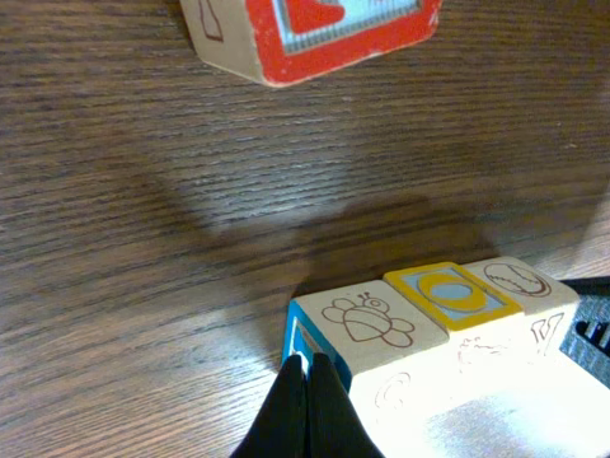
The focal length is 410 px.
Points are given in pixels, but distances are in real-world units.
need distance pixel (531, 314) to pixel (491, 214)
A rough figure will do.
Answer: Around 4 cm
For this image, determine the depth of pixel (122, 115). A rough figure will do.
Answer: Around 7 cm
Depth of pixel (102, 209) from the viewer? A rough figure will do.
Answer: Around 8 cm
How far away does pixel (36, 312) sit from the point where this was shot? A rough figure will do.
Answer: Around 8 cm
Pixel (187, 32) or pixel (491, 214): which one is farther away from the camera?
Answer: Pixel (491, 214)
